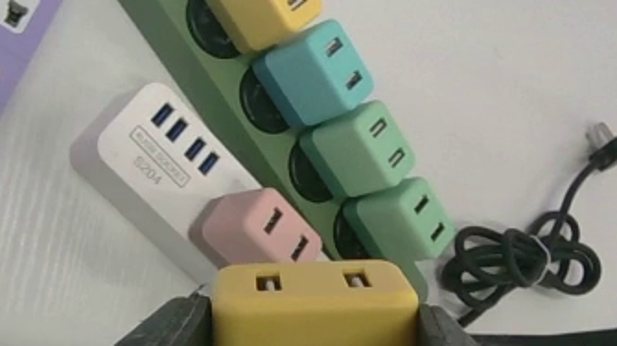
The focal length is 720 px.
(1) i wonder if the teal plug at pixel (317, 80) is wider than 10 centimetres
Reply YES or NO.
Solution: NO
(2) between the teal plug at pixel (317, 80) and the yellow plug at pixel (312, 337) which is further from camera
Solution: the teal plug
